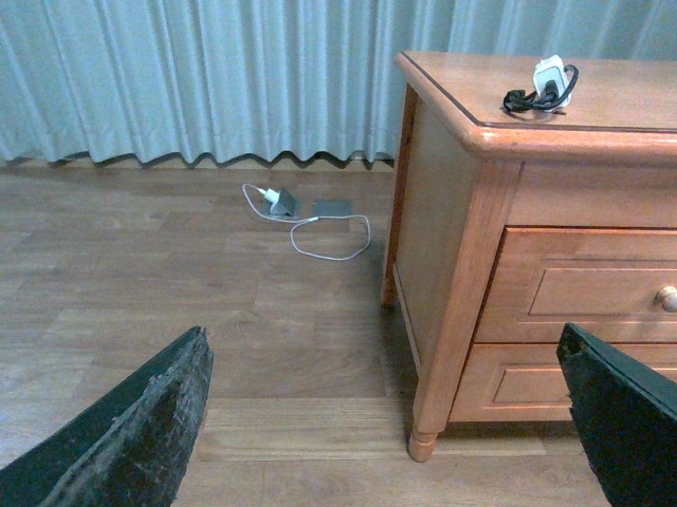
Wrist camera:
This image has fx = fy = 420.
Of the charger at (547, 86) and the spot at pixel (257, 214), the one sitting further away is the spot at pixel (257, 214).
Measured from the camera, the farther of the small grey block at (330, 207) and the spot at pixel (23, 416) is the small grey block at (330, 207).
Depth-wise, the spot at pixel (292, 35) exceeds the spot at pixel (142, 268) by 0.35 m.
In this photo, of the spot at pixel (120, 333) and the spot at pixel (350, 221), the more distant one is the spot at pixel (350, 221).
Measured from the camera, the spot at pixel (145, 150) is 1.56 m away.
